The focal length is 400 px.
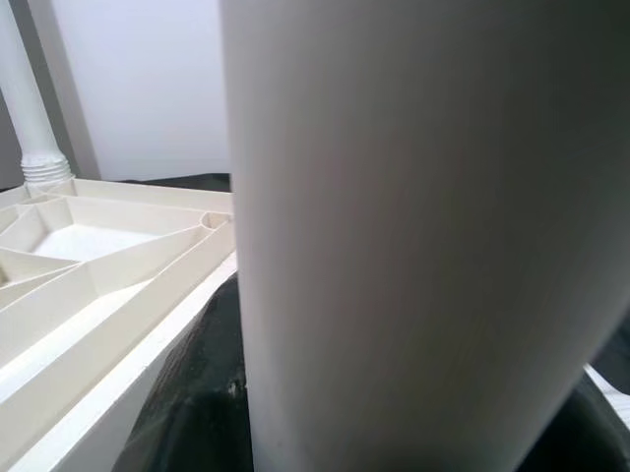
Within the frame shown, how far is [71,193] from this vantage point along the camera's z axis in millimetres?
471

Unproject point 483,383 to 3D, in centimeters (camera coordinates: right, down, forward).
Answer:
(2.3, 2.2, 5.5)

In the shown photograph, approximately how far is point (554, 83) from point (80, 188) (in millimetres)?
534

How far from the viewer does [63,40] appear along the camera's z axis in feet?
1.62

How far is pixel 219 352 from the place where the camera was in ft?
0.21

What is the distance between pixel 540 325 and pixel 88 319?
0.30 metres

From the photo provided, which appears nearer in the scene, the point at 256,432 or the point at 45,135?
the point at 256,432

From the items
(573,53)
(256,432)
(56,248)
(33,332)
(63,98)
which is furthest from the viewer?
(63,98)

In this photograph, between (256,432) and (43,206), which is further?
(43,206)

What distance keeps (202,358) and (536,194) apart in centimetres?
5.2

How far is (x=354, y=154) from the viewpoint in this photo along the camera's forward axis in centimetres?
4.4

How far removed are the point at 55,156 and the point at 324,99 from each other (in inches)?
21.18

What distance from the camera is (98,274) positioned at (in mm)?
318

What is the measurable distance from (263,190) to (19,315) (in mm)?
297

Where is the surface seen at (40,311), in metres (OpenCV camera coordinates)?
(-0.194, 0.059, 0.275)

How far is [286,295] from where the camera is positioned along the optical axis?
0.05 m

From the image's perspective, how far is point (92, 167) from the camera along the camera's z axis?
0.55 metres

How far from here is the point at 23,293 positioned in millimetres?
296

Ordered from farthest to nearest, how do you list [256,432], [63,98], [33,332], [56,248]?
[63,98] → [56,248] → [33,332] → [256,432]

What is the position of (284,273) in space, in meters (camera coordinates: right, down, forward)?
(-0.004, 0.006, 0.054)

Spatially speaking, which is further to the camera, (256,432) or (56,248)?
(56,248)

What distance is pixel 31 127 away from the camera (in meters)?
0.46

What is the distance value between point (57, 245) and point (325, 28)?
0.45 meters
